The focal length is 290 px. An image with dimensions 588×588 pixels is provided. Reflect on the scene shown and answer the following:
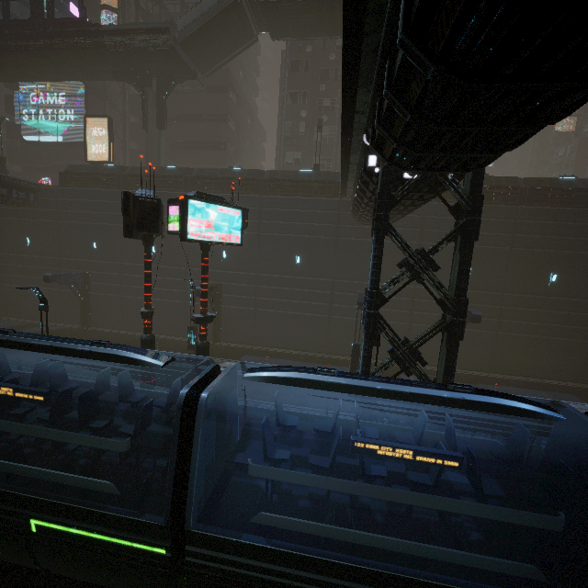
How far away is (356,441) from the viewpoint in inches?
210

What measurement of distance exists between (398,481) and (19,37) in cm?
3991

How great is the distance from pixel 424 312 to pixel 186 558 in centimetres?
2012

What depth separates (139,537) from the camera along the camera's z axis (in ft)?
20.0

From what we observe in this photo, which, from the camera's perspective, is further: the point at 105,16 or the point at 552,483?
the point at 105,16

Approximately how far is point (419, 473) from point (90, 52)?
118ft

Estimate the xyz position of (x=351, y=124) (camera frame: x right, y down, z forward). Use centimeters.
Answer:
(192, -568, 985)

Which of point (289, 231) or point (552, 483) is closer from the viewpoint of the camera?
point (552, 483)

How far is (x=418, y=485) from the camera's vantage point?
560cm

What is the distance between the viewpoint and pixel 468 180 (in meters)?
8.82

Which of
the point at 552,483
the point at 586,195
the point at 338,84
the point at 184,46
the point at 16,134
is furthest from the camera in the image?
the point at 16,134

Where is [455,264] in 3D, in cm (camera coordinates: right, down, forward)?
(509, -94, 928)

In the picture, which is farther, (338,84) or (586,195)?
(338,84)

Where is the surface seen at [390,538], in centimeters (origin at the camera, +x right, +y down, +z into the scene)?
(179, 456, 548)

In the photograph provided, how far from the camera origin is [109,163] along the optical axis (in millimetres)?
25781

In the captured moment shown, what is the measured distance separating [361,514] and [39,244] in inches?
1274

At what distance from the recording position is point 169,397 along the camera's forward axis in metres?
7.54

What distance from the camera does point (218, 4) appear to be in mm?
22281

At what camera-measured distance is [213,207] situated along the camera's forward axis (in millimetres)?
10617

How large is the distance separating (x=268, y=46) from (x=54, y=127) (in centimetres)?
5885

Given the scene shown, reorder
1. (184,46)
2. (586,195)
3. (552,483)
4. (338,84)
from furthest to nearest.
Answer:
(338,84)
(184,46)
(586,195)
(552,483)

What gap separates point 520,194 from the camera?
2020cm

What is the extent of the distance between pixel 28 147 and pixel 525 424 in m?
54.9
